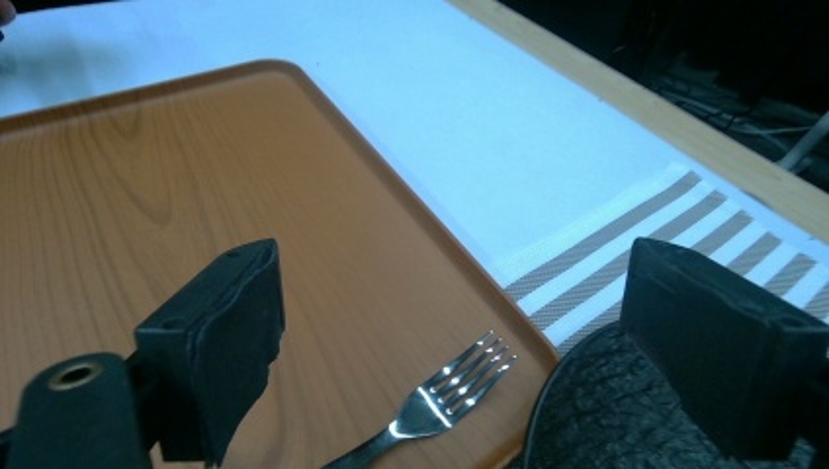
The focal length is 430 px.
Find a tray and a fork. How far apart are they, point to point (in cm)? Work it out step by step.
Tray: at (169, 170), depth: about 30.6 cm
Fork: at (444, 397), depth: about 21.2 cm
Difference in the image plane: about 23.1 cm
Depth difference = 30.6 - 21.2 = 9.4 cm
Total distance = sqrt(difference in the image plane^2 + depth difference^2) = sqrt(23.1^2 + 9.4^2) = 24.9 cm
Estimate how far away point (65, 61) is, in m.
0.395
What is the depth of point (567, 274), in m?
0.271
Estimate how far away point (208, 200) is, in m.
0.290
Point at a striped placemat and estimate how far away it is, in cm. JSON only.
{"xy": [562, 278], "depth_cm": 26.9}
